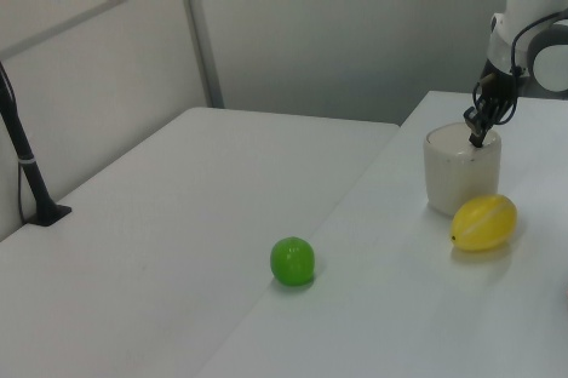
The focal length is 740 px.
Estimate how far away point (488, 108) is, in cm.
124.1
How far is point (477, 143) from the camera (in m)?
1.33
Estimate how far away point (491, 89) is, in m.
1.21
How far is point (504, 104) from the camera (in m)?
1.26
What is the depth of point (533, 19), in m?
1.09
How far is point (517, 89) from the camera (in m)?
1.20
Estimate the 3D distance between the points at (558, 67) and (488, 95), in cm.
21.4
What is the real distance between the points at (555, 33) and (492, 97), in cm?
21.6
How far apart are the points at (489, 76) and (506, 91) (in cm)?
3.6
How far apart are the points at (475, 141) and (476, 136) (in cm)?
1.1
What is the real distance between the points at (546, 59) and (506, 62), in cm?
14.3
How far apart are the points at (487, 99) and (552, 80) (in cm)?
20.5
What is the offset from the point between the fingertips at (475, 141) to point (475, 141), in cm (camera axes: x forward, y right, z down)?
-1.8, -0.2, 0.4
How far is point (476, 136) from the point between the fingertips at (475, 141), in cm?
2.7
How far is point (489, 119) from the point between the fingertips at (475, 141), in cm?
7.7
